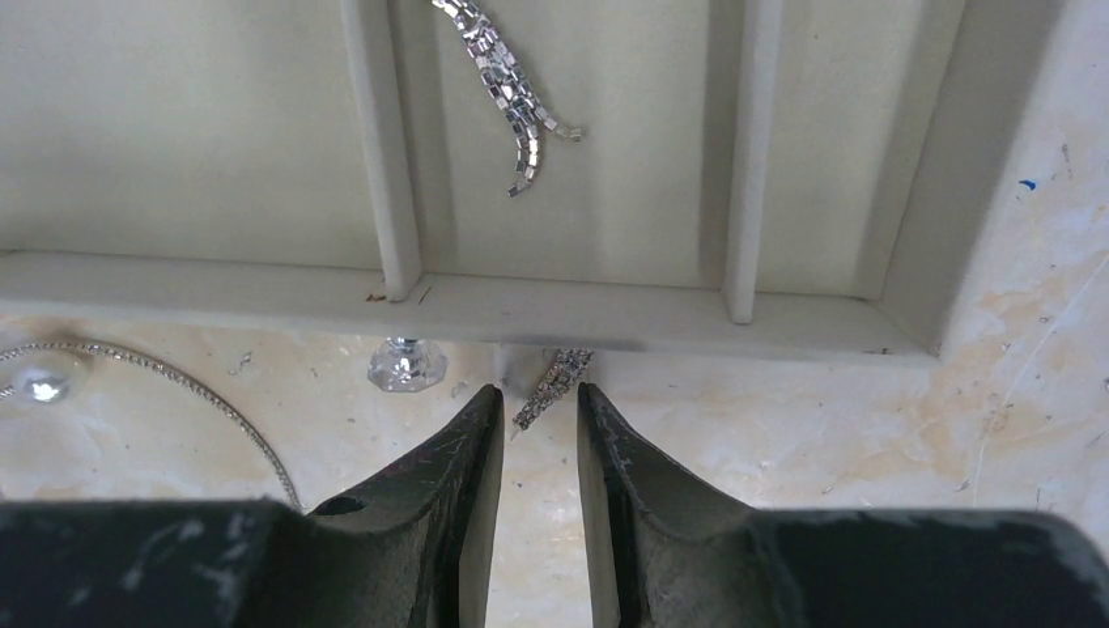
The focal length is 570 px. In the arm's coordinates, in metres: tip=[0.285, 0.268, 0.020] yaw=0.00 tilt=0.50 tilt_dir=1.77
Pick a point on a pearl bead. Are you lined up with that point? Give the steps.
Pearl bead: pixel (51, 373)
Going straight down, the gripper lands at: (542, 386)
Error right in the picture ≈ -0.131 m
Error up in the picture ≈ 0.003 m
Picture right, in the arm's axes = (cos(yaw), sin(yaw)) = (cos(0.00), sin(0.00)) = (1.000, 0.000)
Picture up, in the arm's axes = (-sin(yaw), cos(yaw)) = (0.000, 1.000)
Move = error right · picture right + error up · picture up = -0.131 · (1.000, 0.000) + 0.003 · (0.000, 1.000) = (-0.131, 0.003) m
Target = tip + move = (0.285, 0.268) + (-0.131, 0.003) = (0.154, 0.271) m
Length of the move = √((-0.131)² + 0.003²) = 0.131 m
Lined up (within 0.02 m)? 0.131 ≥ 0.02, so no
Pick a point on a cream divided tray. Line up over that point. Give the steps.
Cream divided tray: pixel (259, 149)
Going straight down, the gripper lands at: (542, 386)
Error right in the picture ≈ -0.065 m
Error up in the picture ≈ 0.062 m
Picture right, in the arm's axes = (cos(yaw), sin(yaw)) = (cos(0.00), sin(0.00)) = (1.000, 0.000)
Picture up, in the arm's axes = (-sin(yaw), cos(yaw)) = (0.000, 1.000)
Move = error right · picture right + error up · picture up = -0.065 · (1.000, 0.000) + 0.062 · (0.000, 1.000) = (-0.065, 0.062) m
Target = tip + move = (0.285, 0.268) + (-0.065, 0.062) = (0.220, 0.330) m
Length of the move = √((-0.065)² + 0.062²) = 0.090 m
Lined up before the move (within 0.02 m)? 0.090 ≥ 0.02, so no
